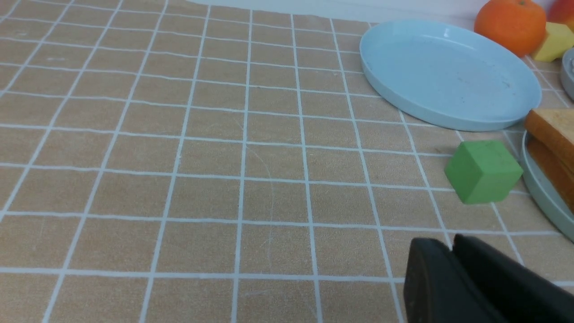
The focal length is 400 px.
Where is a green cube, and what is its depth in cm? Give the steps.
Pixel: (483, 172)
Edge pixels: (459, 144), (503, 199)
Size in pixels = √((503 - 459)² + (199 - 144)²) = 70 px
True size ≈ 5.4 cm
Distance = focal length · true size / size in pixels = 400 · 5.4 / 70 = 30.9 cm
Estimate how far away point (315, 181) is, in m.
0.300
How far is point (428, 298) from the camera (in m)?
0.090
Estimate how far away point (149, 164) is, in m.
0.288
